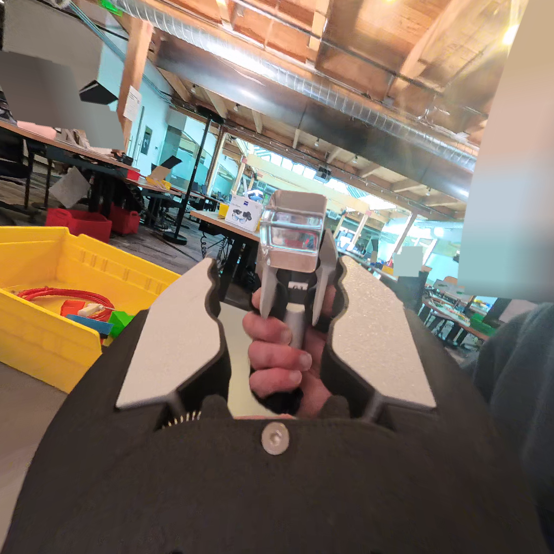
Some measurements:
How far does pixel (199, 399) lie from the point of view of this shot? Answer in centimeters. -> 6.7 cm
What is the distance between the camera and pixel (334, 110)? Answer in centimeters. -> 364.6 cm
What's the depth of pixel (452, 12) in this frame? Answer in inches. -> 84.5 in
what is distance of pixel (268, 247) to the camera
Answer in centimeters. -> 17.1 cm
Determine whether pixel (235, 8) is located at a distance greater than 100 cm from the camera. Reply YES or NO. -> YES
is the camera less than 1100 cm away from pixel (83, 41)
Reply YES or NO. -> YES
